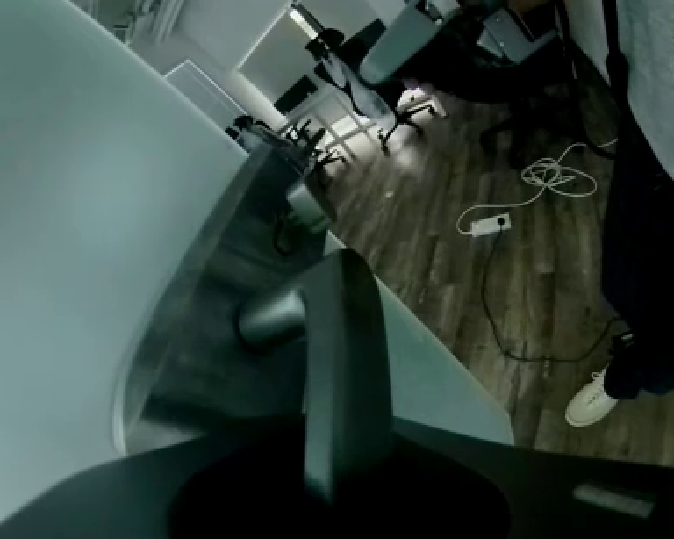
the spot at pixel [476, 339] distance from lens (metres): 0.96
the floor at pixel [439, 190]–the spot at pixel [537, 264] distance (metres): 0.82
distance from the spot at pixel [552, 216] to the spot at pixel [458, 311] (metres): 0.62
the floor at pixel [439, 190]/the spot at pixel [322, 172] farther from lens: spot at pixel [322, 172]
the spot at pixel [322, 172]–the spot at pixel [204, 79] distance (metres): 2.04
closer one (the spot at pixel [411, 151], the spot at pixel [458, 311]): spot at pixel [458, 311]
